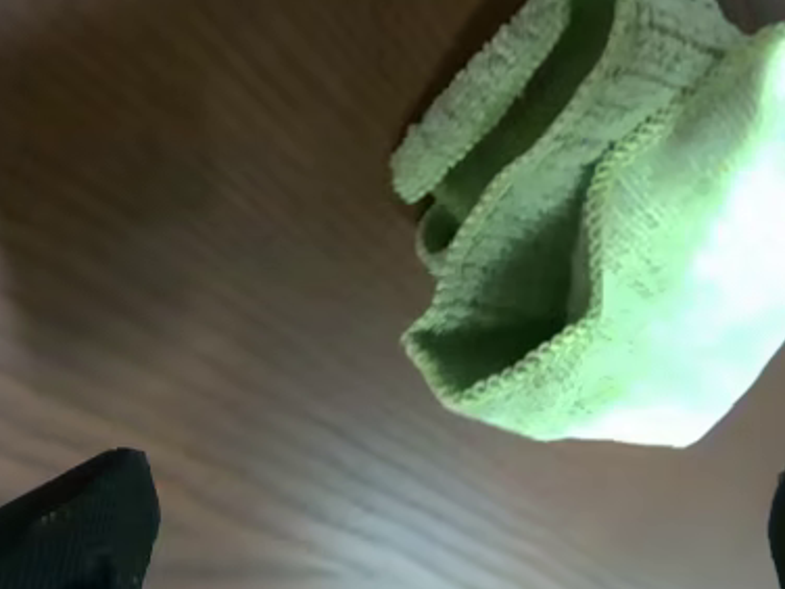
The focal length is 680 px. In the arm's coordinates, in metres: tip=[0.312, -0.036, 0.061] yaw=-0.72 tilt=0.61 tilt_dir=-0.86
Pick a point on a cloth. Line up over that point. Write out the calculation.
Cloth: pixel (660, 247)
Where the gripper would land: (263, 262)
Error right in the image ≈ 0.066 m
Error up in the image ≈ 0.007 m
Image right, in the arm's axes = (cos(yaw), sin(yaw)) = (cos(-0.72), sin(-0.72)) = (0.752, -0.659)
Image up, in the arm's axes = (-sin(yaw), cos(yaw)) = (0.659, 0.752)
Move = error right · image right + error up · image up = 0.066 · (0.752, -0.659) + 0.007 · (0.659, 0.752) = (0.054, -0.038) m
Target = tip + move = (0.312, -0.036) + (0.054, -0.038) = (0.366, -0.074) m
Length of the move = √(0.054² + (-0.038)²) = 0.066 m
Lined up to begin with (within 0.02 m)? 0.066 ≥ 0.02, so no
